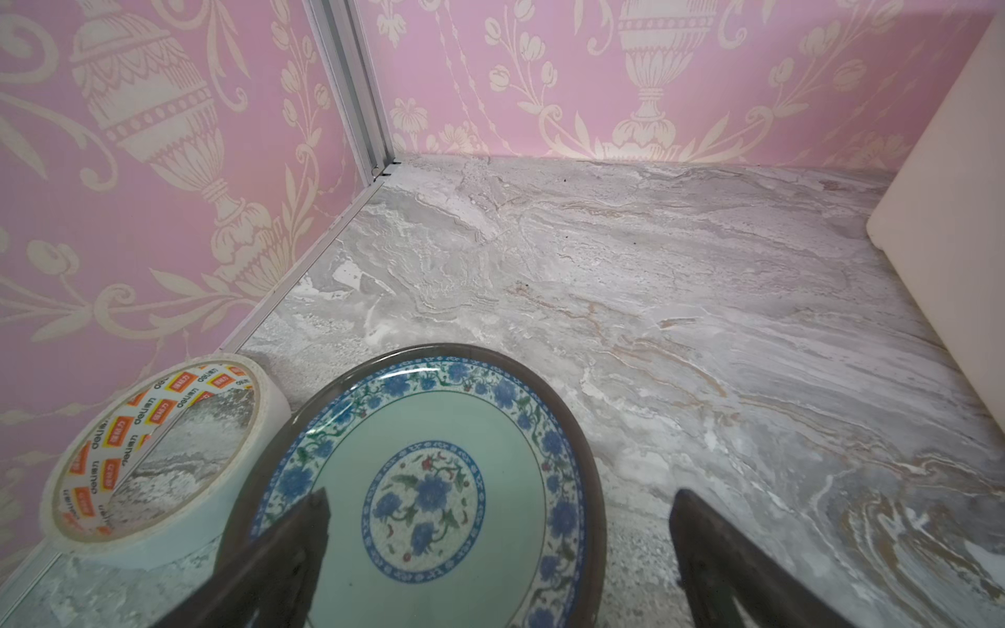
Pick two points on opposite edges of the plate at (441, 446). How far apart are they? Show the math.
Real span ≈ 15.1 cm
Opposite edges: (245, 486), (599, 486)
Span in pixels = 599 - 245 = 354 px
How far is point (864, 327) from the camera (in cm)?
20.8
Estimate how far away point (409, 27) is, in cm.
37.2
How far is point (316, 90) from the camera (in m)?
0.369
